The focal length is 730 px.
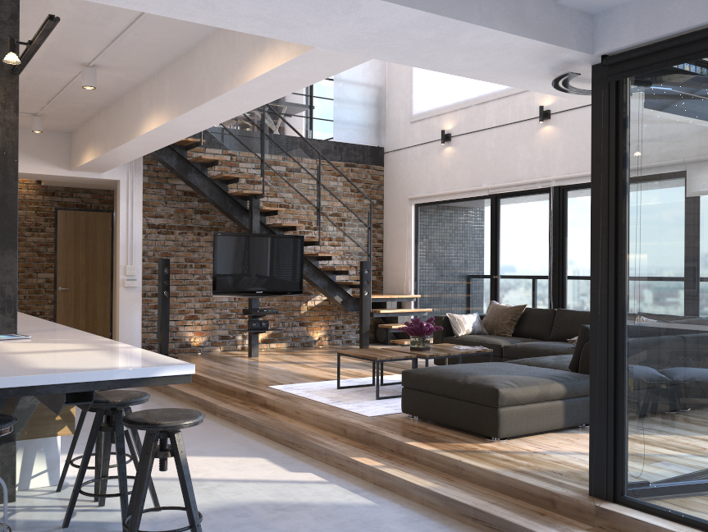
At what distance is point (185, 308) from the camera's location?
9301 millimetres

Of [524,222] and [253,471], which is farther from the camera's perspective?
[524,222]

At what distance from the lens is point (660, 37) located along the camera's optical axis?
3.06 m

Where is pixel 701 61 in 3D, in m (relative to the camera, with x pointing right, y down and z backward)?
(1.46, -0.85, -3.06)

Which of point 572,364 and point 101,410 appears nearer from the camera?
point 101,410

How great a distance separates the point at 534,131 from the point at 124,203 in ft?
16.4

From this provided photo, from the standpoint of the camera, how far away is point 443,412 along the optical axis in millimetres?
4912

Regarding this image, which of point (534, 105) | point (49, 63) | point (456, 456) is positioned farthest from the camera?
point (534, 105)

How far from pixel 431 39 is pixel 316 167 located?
20.3ft

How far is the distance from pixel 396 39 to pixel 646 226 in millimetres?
1386

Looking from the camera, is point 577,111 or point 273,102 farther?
point 273,102

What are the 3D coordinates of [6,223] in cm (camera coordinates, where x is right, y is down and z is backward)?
(-187, -23, -392)

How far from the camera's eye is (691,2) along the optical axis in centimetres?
292

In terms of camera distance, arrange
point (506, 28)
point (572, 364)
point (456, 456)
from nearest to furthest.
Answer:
point (506, 28), point (456, 456), point (572, 364)

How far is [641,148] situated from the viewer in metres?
3.29

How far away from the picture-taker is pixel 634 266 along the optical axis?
3317 millimetres

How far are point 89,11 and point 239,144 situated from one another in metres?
4.14

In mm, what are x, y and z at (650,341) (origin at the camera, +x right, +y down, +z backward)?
(1324, 335, -3242)

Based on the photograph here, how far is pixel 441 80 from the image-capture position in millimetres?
9903

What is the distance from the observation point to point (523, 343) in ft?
23.4

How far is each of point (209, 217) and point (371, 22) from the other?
22.5 feet

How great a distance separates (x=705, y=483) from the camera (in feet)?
9.92

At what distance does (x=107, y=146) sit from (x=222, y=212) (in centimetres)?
219
